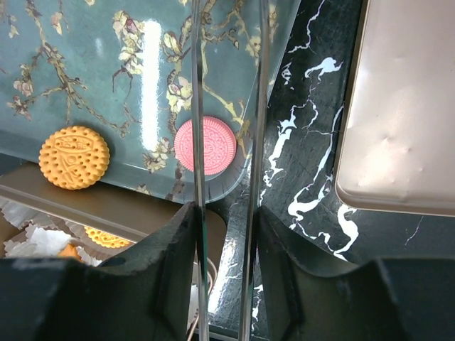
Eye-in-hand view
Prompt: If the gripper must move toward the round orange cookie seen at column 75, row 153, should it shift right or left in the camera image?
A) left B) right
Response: A

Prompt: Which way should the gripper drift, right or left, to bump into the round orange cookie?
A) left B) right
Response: A

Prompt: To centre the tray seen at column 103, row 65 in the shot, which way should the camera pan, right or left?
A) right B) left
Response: B

